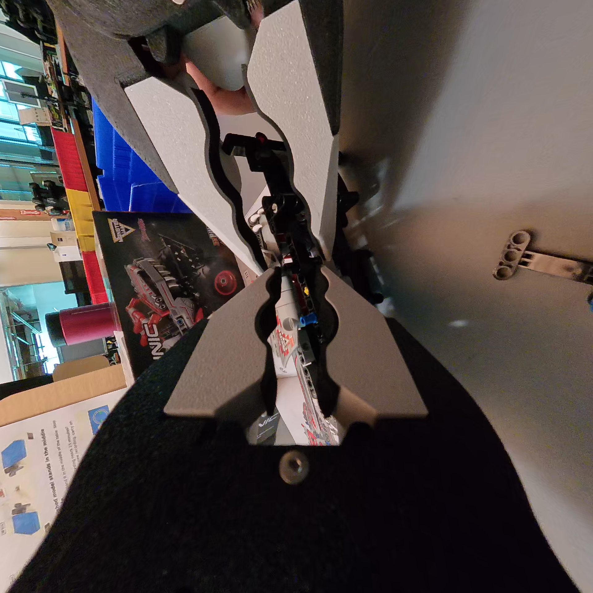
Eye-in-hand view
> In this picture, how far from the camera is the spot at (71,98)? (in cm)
Depth: 344.7 cm.
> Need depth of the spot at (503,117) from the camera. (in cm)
The depth is 11.3 cm.
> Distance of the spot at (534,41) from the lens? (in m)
It's about 0.102 m away.
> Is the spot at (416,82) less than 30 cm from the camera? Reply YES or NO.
YES
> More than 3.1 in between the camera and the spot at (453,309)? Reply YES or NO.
YES
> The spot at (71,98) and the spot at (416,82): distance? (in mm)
It comes to 5292 mm.
